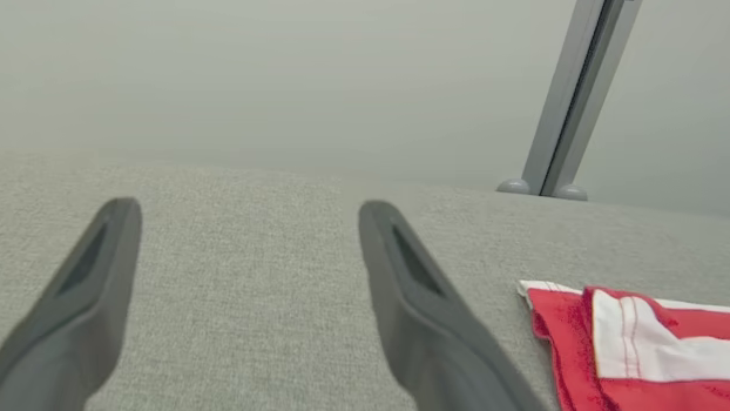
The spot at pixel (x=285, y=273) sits 31.6 centimetres from the camera.
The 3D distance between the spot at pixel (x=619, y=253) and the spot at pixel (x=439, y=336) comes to 34.6 centimetres.
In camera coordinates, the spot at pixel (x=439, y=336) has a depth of 7.9 centimetres.
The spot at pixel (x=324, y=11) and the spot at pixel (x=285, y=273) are 43.4 centimetres apart.
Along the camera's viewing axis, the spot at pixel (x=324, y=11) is 66.1 centimetres out.
